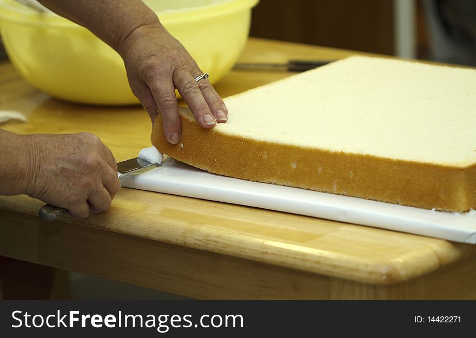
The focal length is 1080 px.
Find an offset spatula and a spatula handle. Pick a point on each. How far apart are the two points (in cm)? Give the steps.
Offset spatula: at (121, 170), depth ≈ 138.5 cm
Spatula handle: at (51, 212), depth ≈ 127.8 cm
Offset across the image ≈ 8.8 cm
Depth offset = 138.5 - 127.8 = 10.7 cm
Distance = sqrt(offset across the image^2 + depth offset^2) = sqrt(8.8^2 + 10.7^2) = 13.9 cm
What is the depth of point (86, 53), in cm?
164.9
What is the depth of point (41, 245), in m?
1.420
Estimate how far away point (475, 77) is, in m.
1.562
